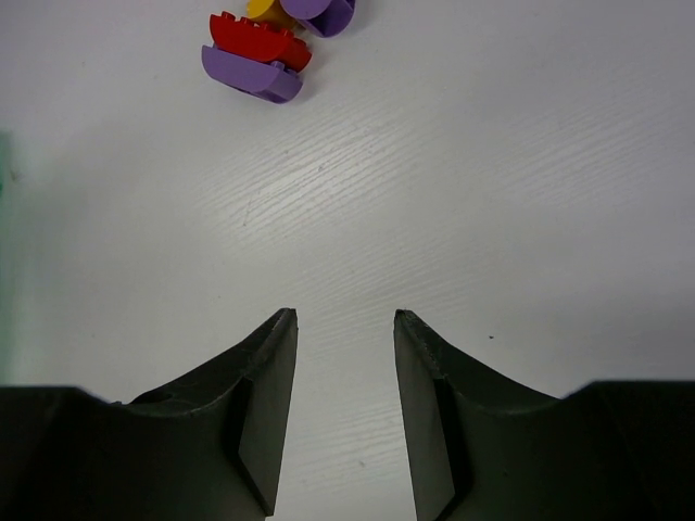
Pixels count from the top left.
Depth to pixel [465, 51], please. Measure in centimeters. Answer in a sentence.
Pixel [465, 51] sits about 24.9 cm away.

Is the camera more than 30 cm away from the bench seen at [489, 194]?
nope

Roughly how far is the bench seen at [489, 194] from pixel [171, 297] in the actual scene? Measure in centimeters. Answer in a sentence.
I get 26.3 cm.

Out of pixel [436, 165] and pixel [59, 381], which one is the farther away? Answer in a sentence.
My answer is pixel [59, 381].

